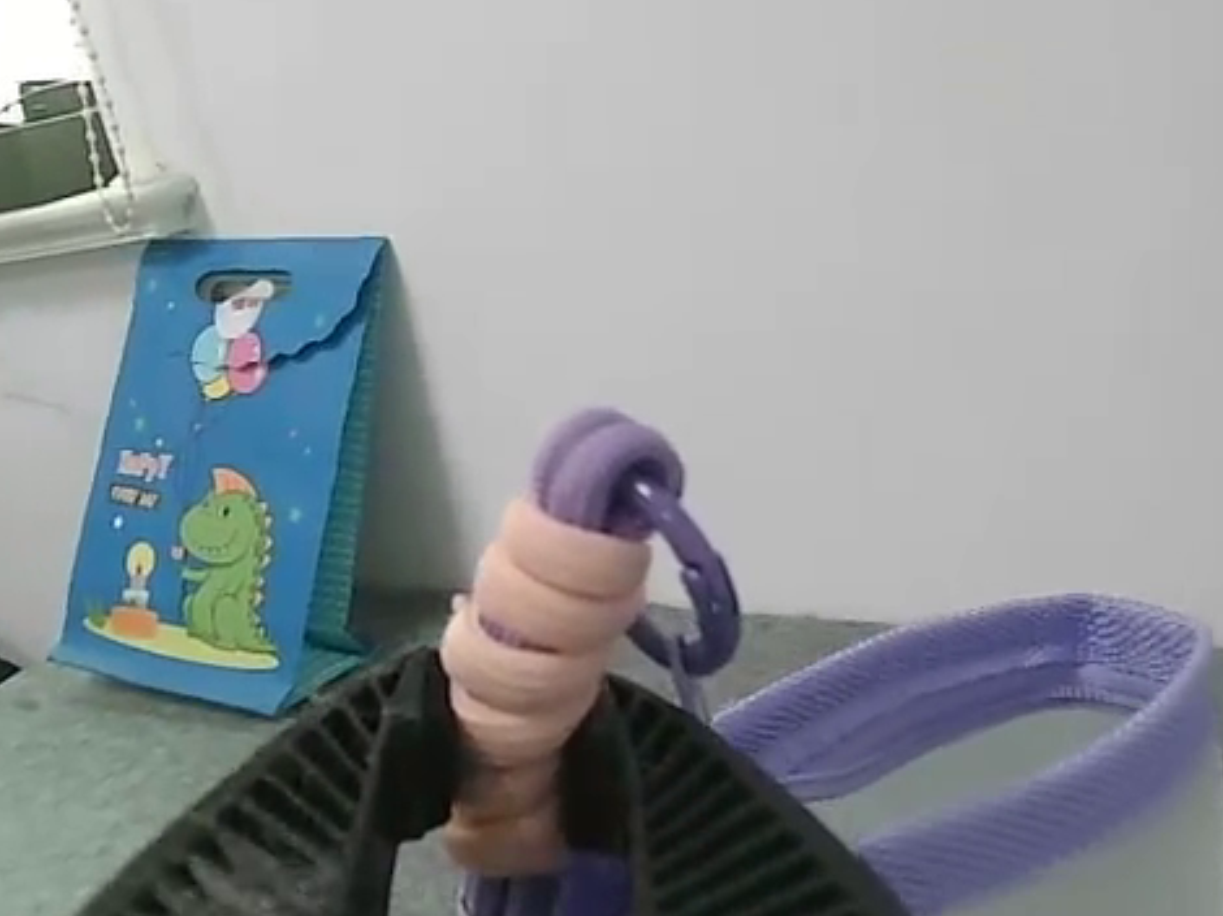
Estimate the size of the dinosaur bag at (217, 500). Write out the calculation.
Actual size ≈ 27.0 cm
Edge pixels: (202, 697), (237, 241)
Size in pixels = √((237 - 202)² + (697 - 241)²) = 457 px
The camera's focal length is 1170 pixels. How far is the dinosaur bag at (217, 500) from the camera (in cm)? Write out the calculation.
Distance from the camera = focal length × actual size / size in pixels = 1170 × 27.0 / 457 = 69.1 cm
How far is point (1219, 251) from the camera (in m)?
0.463
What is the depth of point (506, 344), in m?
0.649
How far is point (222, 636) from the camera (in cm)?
65.3
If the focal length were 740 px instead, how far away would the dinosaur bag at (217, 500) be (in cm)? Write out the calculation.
Distance from the camera = focal length × actual size / size in pixels = 740 × 27.0 / 457 = 43.7 cm
